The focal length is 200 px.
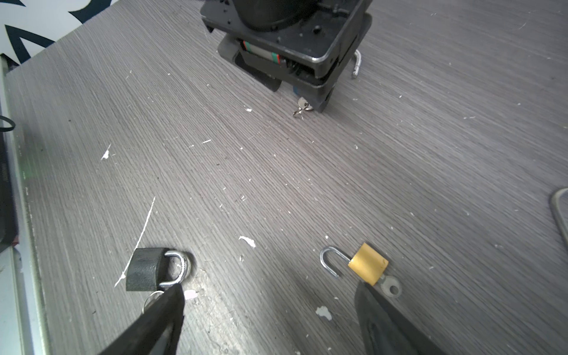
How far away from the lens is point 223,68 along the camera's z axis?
0.856ft

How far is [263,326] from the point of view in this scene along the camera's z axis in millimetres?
146

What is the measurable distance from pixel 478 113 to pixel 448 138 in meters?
0.04

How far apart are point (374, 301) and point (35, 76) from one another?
0.56 m

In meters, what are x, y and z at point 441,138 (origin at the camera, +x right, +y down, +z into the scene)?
(0.151, -0.034, 0.176)

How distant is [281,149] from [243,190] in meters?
0.05

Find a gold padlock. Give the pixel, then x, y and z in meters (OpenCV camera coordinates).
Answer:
(367, 264), at (0.068, 0.056, 0.140)

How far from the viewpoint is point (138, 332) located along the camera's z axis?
6.5 cm

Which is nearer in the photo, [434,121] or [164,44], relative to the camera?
[434,121]

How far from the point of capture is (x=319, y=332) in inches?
5.47

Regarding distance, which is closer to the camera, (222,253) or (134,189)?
(222,253)

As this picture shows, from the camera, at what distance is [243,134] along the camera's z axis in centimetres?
21.5

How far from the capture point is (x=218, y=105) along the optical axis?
0.24 m

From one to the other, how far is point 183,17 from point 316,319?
1.403ft

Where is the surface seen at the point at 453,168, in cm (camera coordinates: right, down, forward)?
(15.2, -0.9, 16.5)

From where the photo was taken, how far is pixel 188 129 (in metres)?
0.23

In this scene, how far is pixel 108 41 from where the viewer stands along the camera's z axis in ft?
1.11
